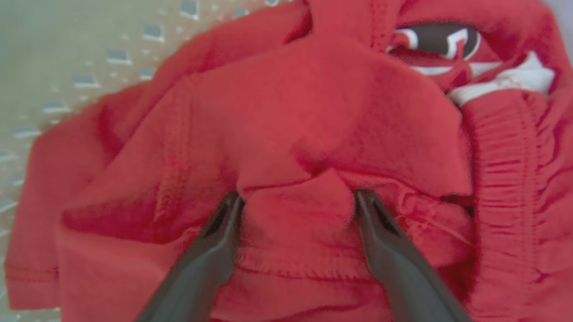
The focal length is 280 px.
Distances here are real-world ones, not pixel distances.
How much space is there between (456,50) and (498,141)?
36 mm

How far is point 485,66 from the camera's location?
101 millimetres

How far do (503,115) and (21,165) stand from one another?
0.164 m

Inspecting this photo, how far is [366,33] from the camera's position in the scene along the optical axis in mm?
95

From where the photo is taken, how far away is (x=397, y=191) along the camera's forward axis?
8.9 centimetres

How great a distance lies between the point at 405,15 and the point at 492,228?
80 millimetres

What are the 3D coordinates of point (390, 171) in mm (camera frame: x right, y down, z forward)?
(35, 3, 90)

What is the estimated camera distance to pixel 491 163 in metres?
0.086

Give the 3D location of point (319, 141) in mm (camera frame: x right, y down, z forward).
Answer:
(11, -7, 93)

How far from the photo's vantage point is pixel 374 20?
9.5 cm

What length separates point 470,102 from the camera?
0.091 m

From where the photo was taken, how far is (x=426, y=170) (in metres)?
0.089

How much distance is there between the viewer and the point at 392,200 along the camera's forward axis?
90mm

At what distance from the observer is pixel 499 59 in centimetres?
10.2

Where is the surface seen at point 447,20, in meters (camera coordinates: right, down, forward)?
(0.058, -0.051, 0.098)
